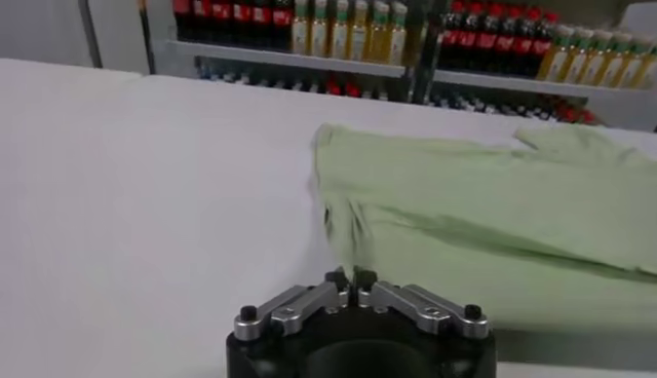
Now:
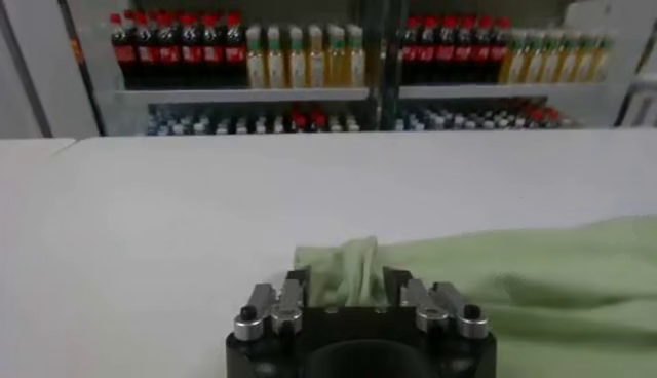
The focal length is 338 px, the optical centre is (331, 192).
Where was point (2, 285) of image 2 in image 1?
[95, 172]
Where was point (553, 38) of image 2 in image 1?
[602, 39]
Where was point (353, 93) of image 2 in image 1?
[389, 70]
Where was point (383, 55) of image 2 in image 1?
[423, 37]
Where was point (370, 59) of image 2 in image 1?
[410, 38]
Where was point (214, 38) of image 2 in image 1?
[264, 0]
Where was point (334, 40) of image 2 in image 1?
[378, 15]
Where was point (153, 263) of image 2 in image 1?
[205, 174]
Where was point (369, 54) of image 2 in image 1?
[409, 34]
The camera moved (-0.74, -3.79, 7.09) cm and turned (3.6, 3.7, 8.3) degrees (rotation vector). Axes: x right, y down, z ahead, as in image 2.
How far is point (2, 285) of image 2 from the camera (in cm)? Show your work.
Same point in image 1: (95, 172)
Lens distortion: small
With the camera's turn undone = (95, 172) rotated by (-3.6, -3.7, -8.3) degrees = (62, 230)
Disparity in x = 62 - 2 = 60 px
Pixels from centre = 62 - 331 = -269 px
Depth = (focal length · move right - pixels from centre · move ahead) / disparity = (338 · (-0.74) - (-269) · 7.09) / 60 = (-250.12 - (-1907.21)) / 60 = 1657.09 / 60 = 27.6 cm
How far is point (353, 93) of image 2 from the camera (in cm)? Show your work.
Same point in image 1: (389, 70)
Lens distortion: small
With the camera's turn undone = (389, 70) rotated by (-3.6, -3.7, -8.3) degrees = (350, 89)
Disparity in y = 89 - 93 = -4 px, too small to triangulate
Depth ≈ 124.4 cm
